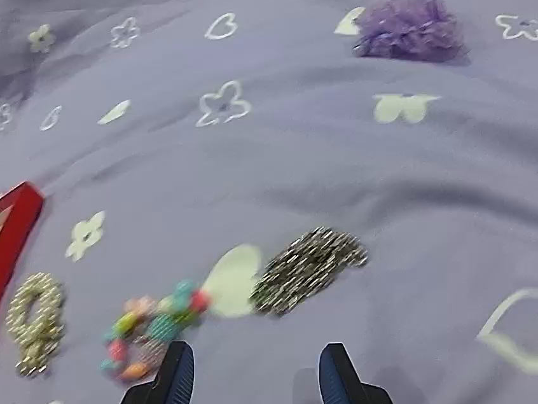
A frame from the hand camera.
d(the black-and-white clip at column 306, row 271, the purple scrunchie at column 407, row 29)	177 millimetres.
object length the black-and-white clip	58 millimetres.
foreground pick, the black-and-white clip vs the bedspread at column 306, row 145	The black-and-white clip.
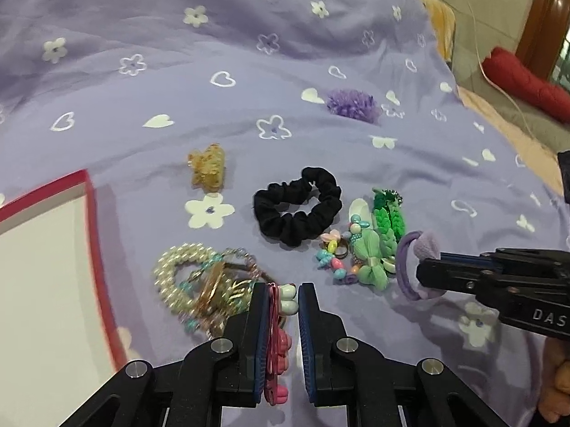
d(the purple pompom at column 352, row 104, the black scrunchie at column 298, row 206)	212 millimetres.
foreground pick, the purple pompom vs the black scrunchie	The black scrunchie.
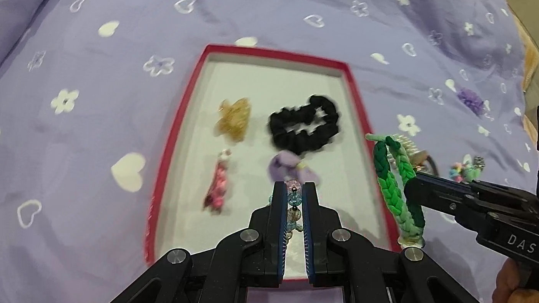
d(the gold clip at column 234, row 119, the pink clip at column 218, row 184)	71 millimetres.
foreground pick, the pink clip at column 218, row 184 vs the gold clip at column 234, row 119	The pink clip.
